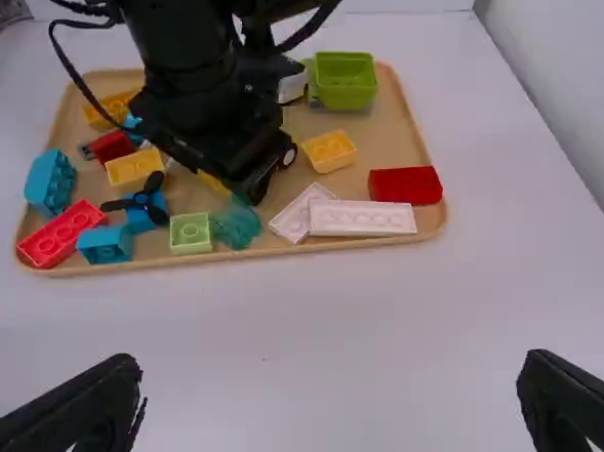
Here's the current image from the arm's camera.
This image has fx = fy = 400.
Query: Which way is the long white plate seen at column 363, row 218 from the gripper, left or right?
Result: Right
Query: Could you estimate how far the pale green block seen at column 190, row 234 is from the camera?
Result: 13.3 in
Query: How far must the end effector travel sideways and vertically to aim directly at the green open-topped box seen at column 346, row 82?
Result: Right by 0.6 in, up by 0.8 in
Query: What is the forward (approach-axis) distance from the jaw tips to the long white plate?
Result: 10.1 in
Query: What is the depth gap between the gripper fingertips and the green open-topped box, along the approach direction only?
Result: 16.5 in
Query: Is the arm lined up on the small yellow block seen at column 329, row 151, give or take 0.5 in? Write 1 for yes and 0 for no.
Result: 0
Query: which way to nudge the arm for the longer red block seen at column 62, row 234, left or right
Result: Left
